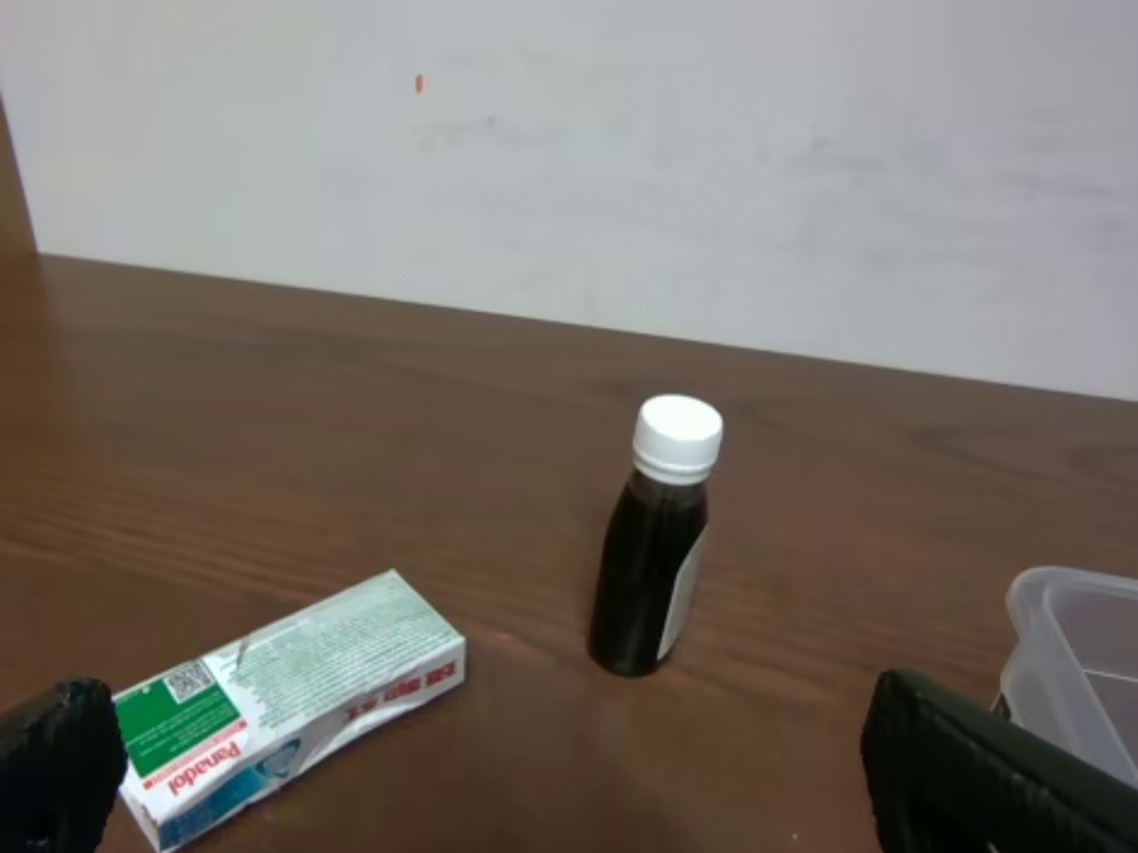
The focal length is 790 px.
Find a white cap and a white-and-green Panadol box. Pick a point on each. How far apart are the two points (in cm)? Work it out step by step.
White cap: pixel (677, 438), depth ≈ 26.6 cm
White-and-green Panadol box: pixel (288, 701), depth ≈ 26.2 cm
Gap across the image ≈ 15.8 cm
Depth gap = 26.6 − 26.2 = 0.4 cm
Total distance = √(gap across the image² + depth gap²) = √(15.8² + 0.4²) = 15.8 cm
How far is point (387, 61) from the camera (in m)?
0.549
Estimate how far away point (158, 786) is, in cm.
23.7
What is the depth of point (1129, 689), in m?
0.221
